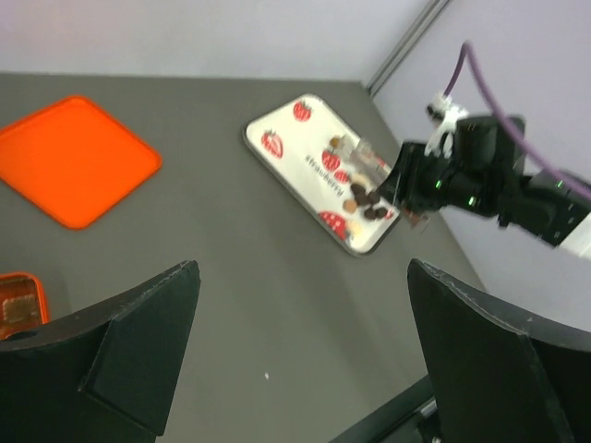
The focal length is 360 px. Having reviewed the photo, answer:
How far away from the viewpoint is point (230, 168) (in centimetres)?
66.1

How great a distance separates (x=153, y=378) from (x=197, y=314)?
431 mm

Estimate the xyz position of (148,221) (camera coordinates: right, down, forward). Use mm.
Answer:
(-232, -2, 549)

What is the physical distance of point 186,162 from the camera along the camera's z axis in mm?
627

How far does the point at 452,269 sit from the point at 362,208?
24.7 centimetres

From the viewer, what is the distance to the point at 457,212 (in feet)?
2.944

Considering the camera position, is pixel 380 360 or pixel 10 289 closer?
pixel 10 289

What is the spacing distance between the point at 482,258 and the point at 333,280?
0.440 m

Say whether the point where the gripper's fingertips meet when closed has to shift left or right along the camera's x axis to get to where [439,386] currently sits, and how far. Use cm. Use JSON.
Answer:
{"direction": "right", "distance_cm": 4.4}

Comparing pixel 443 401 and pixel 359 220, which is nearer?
pixel 443 401

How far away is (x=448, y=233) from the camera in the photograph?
84.4cm

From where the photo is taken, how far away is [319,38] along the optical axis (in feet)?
2.586

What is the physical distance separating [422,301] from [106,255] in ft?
1.595

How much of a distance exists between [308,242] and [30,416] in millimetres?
600

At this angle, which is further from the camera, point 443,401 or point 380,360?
point 380,360

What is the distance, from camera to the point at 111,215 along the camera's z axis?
529 mm

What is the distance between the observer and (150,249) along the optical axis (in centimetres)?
53.0

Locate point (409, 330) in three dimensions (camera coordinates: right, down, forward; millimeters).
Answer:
(202, 201, 664)

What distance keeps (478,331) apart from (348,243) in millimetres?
605

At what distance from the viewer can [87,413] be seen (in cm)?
7.5

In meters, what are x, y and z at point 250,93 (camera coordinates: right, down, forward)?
(-0.107, -0.278, 0.779)

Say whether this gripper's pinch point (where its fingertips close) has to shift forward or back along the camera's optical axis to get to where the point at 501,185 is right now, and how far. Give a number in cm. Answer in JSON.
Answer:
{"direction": "forward", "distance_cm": 25.9}

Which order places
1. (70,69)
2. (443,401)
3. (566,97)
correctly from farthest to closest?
(566,97)
(70,69)
(443,401)

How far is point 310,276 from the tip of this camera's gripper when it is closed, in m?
0.484

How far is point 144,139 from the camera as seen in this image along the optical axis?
61.3cm

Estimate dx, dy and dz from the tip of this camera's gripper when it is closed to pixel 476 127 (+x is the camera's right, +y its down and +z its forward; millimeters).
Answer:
(195, -124, 249)

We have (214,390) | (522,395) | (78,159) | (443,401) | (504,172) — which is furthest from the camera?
(78,159)
